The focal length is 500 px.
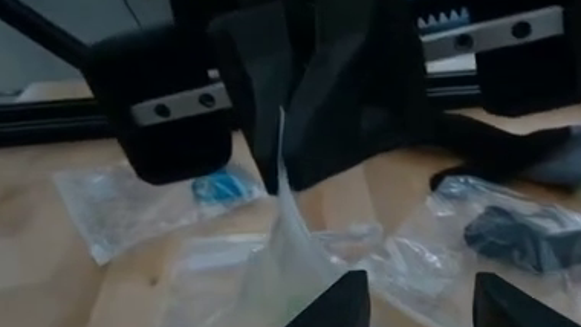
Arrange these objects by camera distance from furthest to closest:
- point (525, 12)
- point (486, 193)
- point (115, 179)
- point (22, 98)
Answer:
point (22, 98) → point (115, 179) → point (486, 193) → point (525, 12)

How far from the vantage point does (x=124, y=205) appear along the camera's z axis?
46.6 cm

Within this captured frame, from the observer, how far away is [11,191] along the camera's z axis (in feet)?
1.675

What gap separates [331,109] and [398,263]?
24.8 cm

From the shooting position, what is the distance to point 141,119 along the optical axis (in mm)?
218

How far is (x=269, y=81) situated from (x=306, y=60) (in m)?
0.021

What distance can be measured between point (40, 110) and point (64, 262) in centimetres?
26.6

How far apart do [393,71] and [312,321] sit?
0.115 m

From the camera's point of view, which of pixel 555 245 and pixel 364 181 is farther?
pixel 364 181

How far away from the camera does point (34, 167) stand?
0.548 metres

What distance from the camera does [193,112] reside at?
21.4 cm

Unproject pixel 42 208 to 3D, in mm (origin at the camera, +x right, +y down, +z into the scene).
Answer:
(-220, 42, 480)

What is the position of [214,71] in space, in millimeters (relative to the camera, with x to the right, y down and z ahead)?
(-31, -38, 221)

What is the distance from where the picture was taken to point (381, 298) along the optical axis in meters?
0.335

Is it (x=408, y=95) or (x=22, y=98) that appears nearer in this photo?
(x=408, y=95)

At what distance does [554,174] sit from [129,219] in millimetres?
375

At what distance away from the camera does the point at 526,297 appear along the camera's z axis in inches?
3.26

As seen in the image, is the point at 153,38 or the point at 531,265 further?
the point at 531,265

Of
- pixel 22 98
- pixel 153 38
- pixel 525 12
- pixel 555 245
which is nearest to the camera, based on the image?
pixel 525 12

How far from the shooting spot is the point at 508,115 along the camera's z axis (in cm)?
18.6

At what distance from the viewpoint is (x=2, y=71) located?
2.782 meters

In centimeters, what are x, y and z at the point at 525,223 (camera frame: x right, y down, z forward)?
(17.8, 4.5, 35.4)

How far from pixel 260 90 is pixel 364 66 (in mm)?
33
